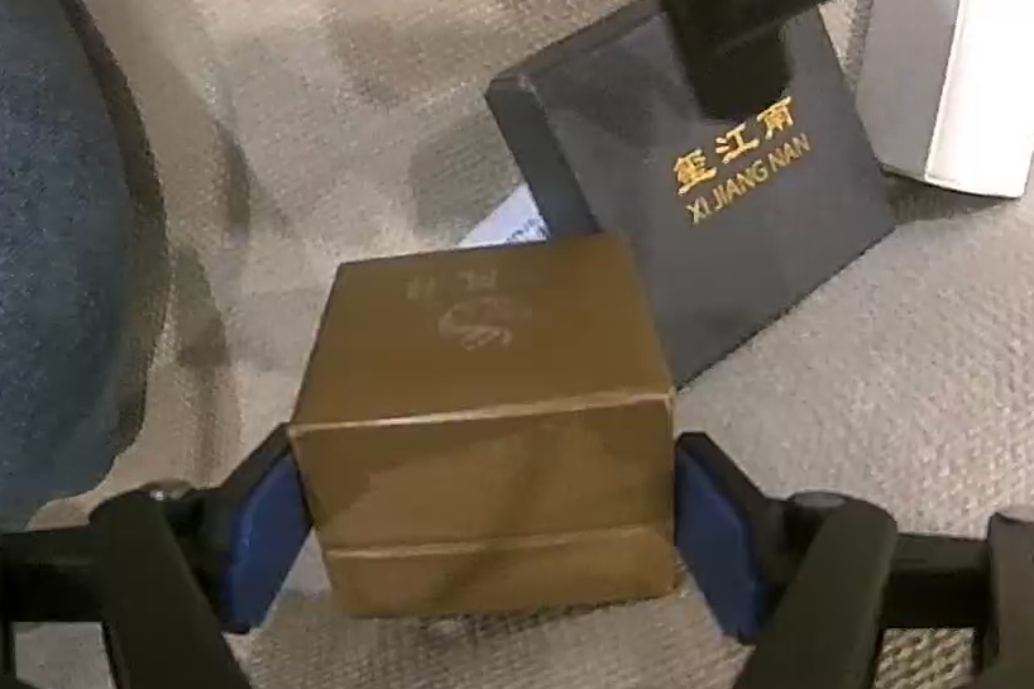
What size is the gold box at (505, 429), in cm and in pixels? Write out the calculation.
Physical size ≈ 5.2 cm
Edge pixels: (294, 452), (672, 411)
Size in the image = √((672 - 294)² + (452 - 411)²) = 380 px
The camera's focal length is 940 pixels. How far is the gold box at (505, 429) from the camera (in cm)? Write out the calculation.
Depth = focal length · physical size / size in the image = 940 · 5.2 / 380 = 12.9 cm
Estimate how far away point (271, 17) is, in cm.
25.5
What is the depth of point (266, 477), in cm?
11.6
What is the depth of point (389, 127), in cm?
25.7
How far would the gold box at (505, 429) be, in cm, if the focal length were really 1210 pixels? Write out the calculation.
Depth = focal length · physical size / size in the image = 1210 · 5.2 / 380 = 16.6 cm
